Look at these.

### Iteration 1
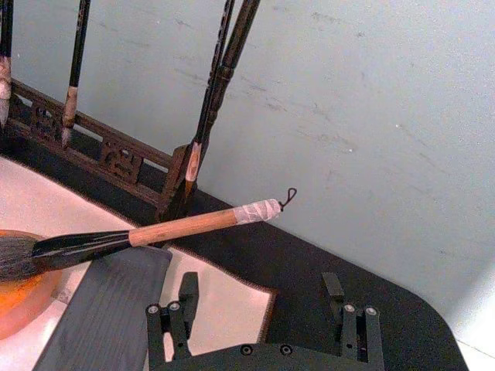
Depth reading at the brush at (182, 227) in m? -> That's 0.224 meters.
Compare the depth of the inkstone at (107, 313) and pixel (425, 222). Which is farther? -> Pixel (425, 222) is the farther one.

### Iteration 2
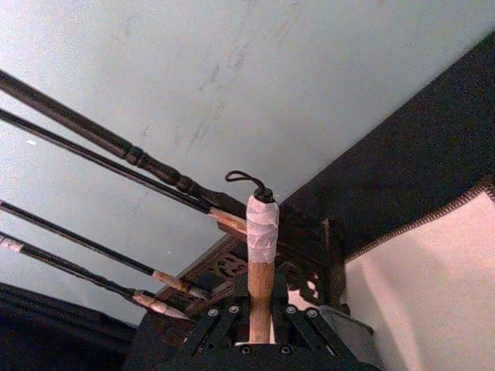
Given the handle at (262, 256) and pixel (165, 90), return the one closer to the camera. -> The handle at (262, 256), I think.

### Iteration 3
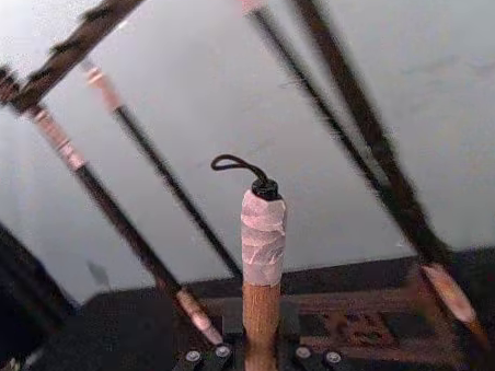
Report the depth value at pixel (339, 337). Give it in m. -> 0.320 meters from the camera.
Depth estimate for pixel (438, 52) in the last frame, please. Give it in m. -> Pixel (438, 52) in the last frame sits about 0.326 meters away.
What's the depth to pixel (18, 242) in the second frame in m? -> I'd estimate 0.338 meters.
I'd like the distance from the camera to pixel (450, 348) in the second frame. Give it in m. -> Depth: 0.170 meters.
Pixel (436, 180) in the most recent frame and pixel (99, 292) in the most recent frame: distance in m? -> It comes to 0.742 meters.
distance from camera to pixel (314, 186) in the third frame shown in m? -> Looks like 0.461 meters.
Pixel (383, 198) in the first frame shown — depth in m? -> Maybe 0.425 meters.
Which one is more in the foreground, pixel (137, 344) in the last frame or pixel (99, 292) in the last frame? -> Pixel (137, 344) in the last frame, I think.
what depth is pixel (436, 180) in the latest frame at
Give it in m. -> 0.391 meters, roughly.
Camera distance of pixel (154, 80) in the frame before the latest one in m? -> Around 0.351 meters.
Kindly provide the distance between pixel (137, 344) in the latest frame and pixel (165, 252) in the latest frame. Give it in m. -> Roughly 0.141 meters in a straight line.
